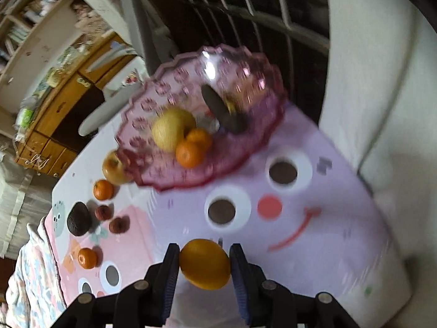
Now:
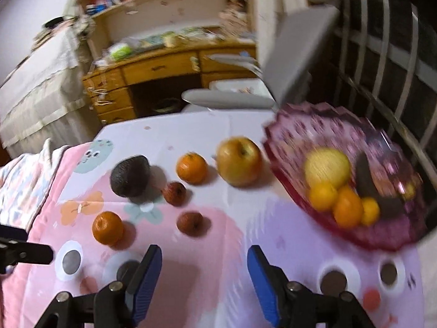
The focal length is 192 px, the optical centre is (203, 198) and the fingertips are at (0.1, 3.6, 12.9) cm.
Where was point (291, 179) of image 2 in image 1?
[153, 158]
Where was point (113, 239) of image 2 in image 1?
[93, 261]
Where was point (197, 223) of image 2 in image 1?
[120, 224]
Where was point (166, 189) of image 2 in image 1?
[96, 215]
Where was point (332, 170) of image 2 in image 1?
[164, 134]
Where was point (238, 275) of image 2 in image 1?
[156, 240]
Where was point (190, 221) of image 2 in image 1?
[115, 226]
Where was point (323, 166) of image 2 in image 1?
[159, 135]
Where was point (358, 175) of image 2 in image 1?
[209, 106]
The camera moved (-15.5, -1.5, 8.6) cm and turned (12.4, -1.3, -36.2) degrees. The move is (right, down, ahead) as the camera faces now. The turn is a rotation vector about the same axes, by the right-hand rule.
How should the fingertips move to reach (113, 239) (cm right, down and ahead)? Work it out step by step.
Match in image 1: (93, 261)
Lens distortion: too large to triangulate
Estimated depth ≈ 22.7 cm
Right of the camera ≈ -11.8 cm
Down from the camera ≈ 5.3 cm
From the fingertips = (right, down, depth) - fingertips = (-11.8, 5.3, 22.7) - (0.1, 3.6, 12.9) = (-11.9, 1.7, 9.8) cm
If I closed now, would that point be between the fingertips? no
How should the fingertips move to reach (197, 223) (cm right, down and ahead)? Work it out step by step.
Match in image 1: (120, 224)
Lens distortion: too large to triangulate
Estimated depth ≈ 22.9 cm
Right of the camera = (x - centre x) · depth / focal length = (197 - 203) · 22.9 / 192 = -0.7 cm
Down from the camera = (y - centre y) · depth / focal length = (223 - 198) · 22.9 / 192 = 3.0 cm
From the fingertips = (right, down, depth) - fingertips = (-0.7, 3.0, 22.9) - (0.1, 3.6, 12.9) = (-0.8, -0.6, 10.0) cm
If I closed now, would that point be between the fingertips? no
